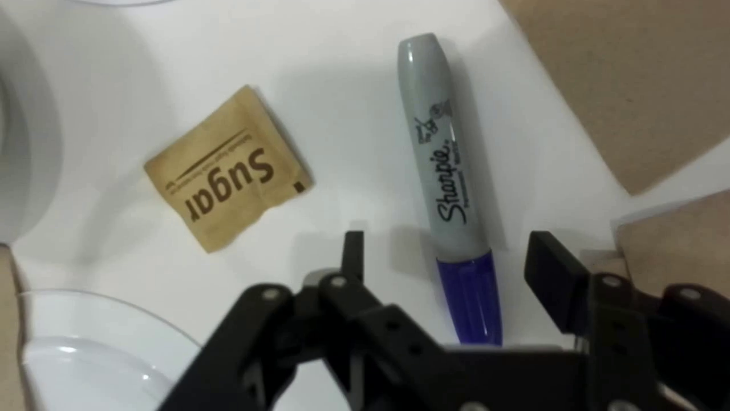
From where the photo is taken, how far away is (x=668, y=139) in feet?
0.522

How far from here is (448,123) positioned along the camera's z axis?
0.156m

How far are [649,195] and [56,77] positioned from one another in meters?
0.249

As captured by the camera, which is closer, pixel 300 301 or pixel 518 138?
pixel 300 301

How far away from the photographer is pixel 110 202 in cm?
19.2

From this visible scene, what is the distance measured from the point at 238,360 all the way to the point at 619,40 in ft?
0.532

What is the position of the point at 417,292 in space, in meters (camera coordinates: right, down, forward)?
(0.022, 0.039, 0.191)

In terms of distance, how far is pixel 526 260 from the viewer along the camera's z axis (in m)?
0.166

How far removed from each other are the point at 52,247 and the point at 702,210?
0.288 metres

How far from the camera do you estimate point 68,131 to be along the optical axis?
7.23 inches

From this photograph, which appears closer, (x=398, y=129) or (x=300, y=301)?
(x=300, y=301)

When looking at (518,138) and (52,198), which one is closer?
(518,138)

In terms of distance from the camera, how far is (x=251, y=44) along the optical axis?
6.48 inches

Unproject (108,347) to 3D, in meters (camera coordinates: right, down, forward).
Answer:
(-0.132, 0.072, 0.213)

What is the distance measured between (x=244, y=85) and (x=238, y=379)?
4.81 inches

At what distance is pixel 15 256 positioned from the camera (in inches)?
8.12

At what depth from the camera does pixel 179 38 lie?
16.7 cm
